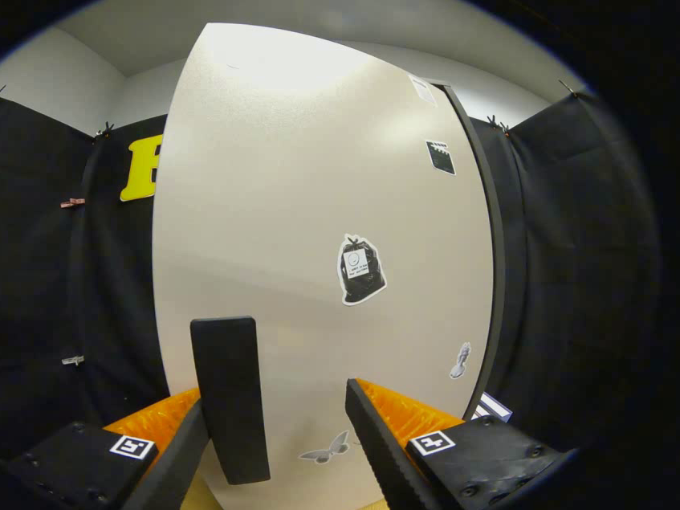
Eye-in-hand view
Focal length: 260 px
Tell me if the dark strip at (499, 255) is beyond 500 millimeters from the camera.

No.

Tell me if point (103, 137) is beyond 2000 millimeters from the camera.

No.

Tell me if point (120, 323) is beyond 1500 millimeters from the camera.

No.

